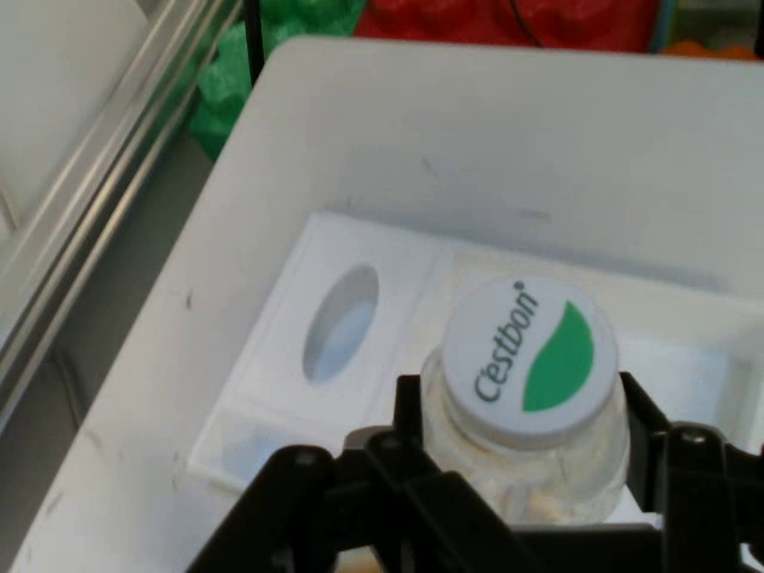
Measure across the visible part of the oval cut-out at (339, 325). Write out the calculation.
True span ≈ 8.8 cm
Opposite edges: (310, 382), (371, 267)
Apparent span = √((371 − 310)² + (382 − 267)²) = 130 px
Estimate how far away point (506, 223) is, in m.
0.561
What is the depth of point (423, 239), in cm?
47.8
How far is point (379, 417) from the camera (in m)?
0.427
